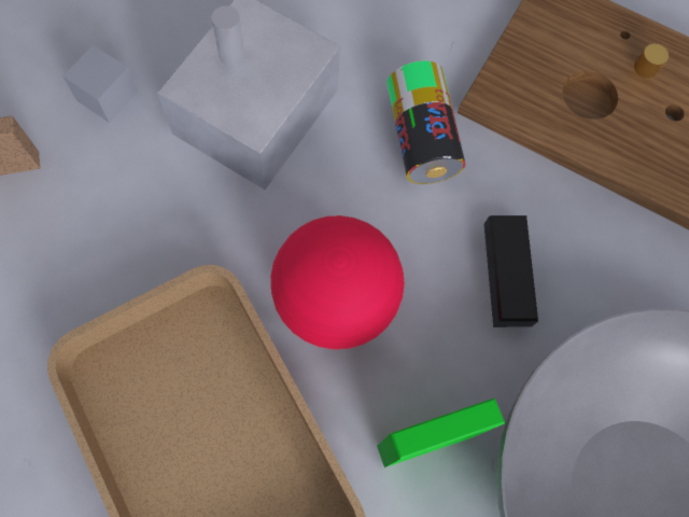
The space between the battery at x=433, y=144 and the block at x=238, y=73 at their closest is 0.03 m.
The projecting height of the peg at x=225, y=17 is 0.03 m.
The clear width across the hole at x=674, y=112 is 0.01 m.
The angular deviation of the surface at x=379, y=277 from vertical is 54°.
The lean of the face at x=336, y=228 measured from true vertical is 57°.
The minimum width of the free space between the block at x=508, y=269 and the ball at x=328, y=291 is 0.05 m.
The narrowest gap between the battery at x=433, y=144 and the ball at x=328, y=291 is 0.05 m.
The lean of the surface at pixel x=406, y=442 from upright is 90°.
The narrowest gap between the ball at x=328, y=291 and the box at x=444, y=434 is 0.05 m.
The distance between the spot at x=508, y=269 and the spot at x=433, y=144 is 0.08 m.
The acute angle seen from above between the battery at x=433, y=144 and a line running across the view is 81°.
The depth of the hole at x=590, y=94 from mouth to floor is 0.01 m.
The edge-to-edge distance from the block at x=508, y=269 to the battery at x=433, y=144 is 0.03 m.
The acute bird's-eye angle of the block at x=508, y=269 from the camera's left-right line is 89°.
